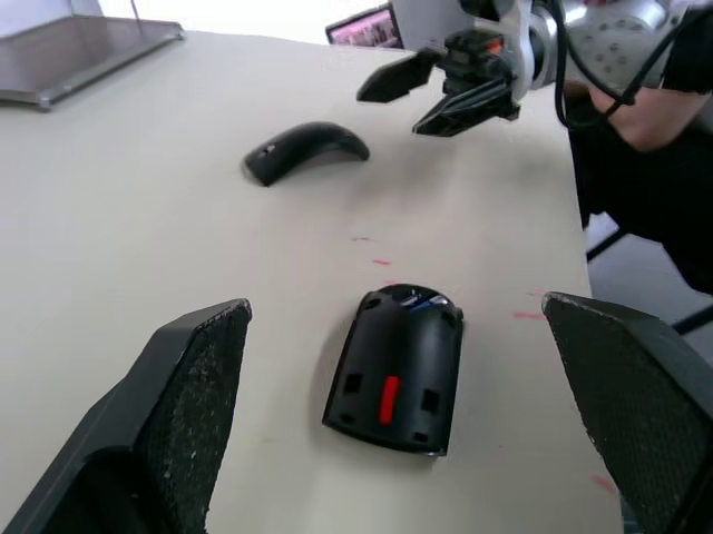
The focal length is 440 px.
The distance between the lens and pixel column 94, row 69 is 21 inches.
The distance between the lens and pixel column 645, row 55 is 13 inches.
Pixel column 461, row 396 and pixel column 670, row 446 differ in depth, and the closer of them is pixel column 670, row 446.
The estimated distance from pixel column 645, row 55 to pixel column 398, row 441 is 13 inches.
